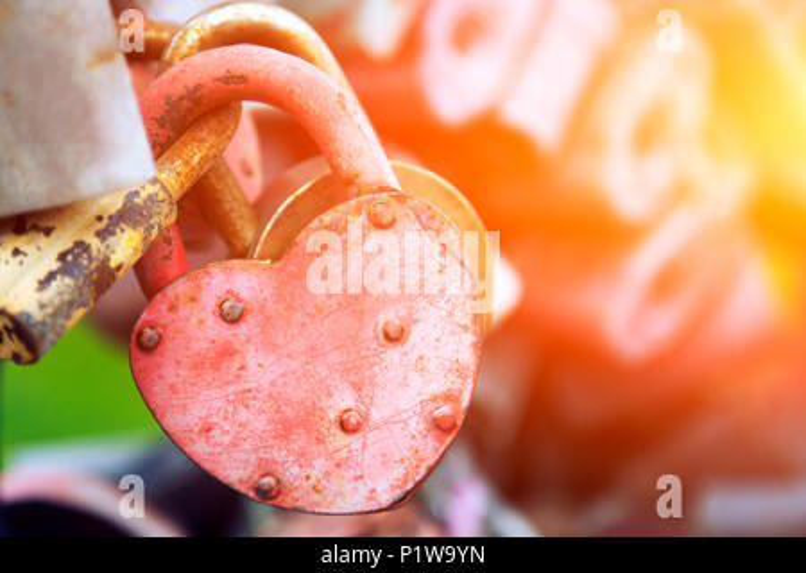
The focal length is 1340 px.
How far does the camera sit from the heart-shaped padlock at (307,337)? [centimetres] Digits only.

23.9

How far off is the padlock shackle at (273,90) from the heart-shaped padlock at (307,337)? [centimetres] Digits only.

4.5

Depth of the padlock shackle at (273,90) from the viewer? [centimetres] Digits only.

24.0

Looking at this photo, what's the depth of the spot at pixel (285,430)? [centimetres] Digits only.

24.0

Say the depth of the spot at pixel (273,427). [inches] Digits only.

9.4

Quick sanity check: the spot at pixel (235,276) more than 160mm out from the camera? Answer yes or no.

Yes

